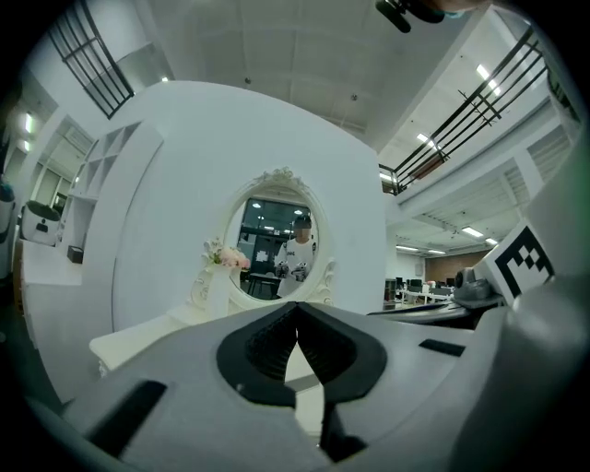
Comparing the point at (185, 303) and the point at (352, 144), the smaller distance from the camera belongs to the point at (185, 303).
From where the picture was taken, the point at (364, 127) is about 3784 millimeters away.
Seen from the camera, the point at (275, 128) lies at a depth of 797 millimeters.
